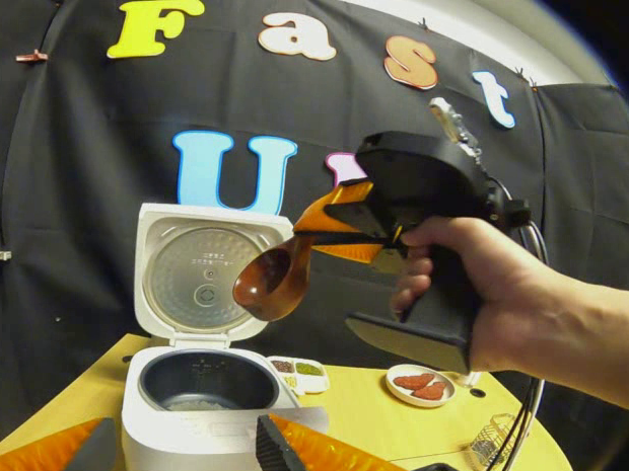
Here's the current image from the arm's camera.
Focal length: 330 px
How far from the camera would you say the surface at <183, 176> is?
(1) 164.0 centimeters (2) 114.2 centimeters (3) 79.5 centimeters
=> 3
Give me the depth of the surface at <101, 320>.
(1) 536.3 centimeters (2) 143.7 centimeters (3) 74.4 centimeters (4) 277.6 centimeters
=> 3
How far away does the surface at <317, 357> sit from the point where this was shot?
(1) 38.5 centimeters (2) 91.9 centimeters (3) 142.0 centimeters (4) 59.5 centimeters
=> 2
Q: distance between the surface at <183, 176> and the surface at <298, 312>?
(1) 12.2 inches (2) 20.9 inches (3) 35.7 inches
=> 2
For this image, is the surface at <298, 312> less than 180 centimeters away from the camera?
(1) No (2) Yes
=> 2
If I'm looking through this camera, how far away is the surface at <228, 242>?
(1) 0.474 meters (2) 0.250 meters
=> 1
